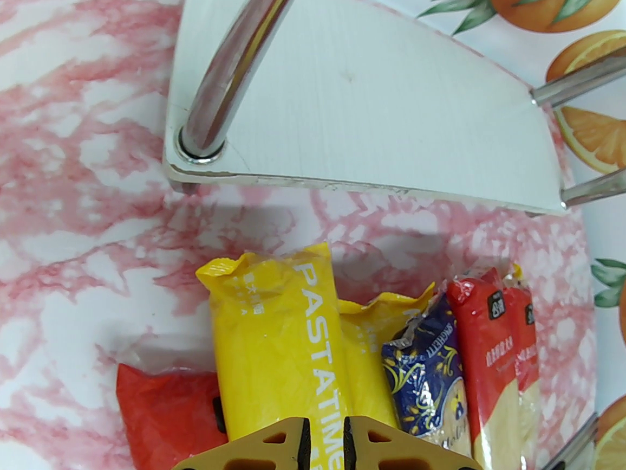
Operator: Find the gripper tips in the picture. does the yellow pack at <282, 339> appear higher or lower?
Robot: higher
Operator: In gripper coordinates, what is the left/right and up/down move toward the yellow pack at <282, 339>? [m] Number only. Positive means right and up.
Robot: (-0.013, -0.044)
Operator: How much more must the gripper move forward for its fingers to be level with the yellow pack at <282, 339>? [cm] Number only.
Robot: 8.5
